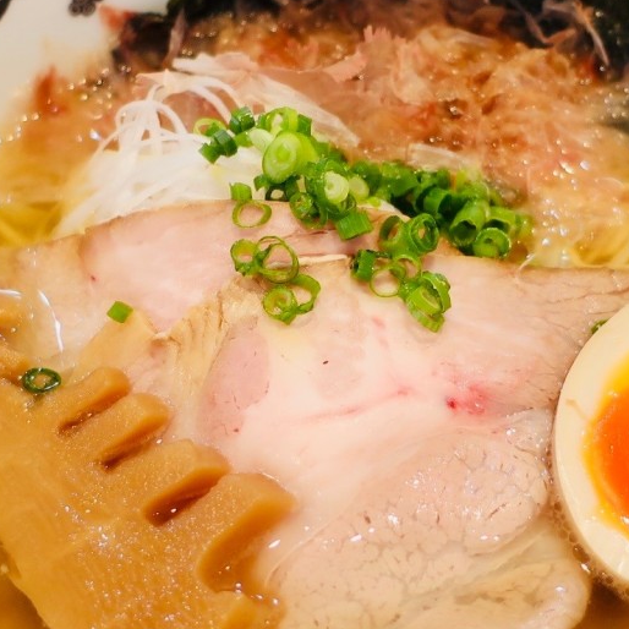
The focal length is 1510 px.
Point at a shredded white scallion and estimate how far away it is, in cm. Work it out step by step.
Location: (174, 146)
Edge pixels: (64, 208), (284, 86)
Apparent size = sqrt((284 - 64)**2 + (208 - 86)**2) = 252 px
Real size ~ 5.0 cm
Distance from the camera = focal length * real size / apparent size = 1510 * 5.0 / 252 = 30.0 cm
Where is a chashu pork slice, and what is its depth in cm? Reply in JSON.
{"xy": [372, 481], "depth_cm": 24.8}
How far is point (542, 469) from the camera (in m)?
0.250
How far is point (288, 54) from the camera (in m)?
0.309
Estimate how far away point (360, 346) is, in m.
0.256
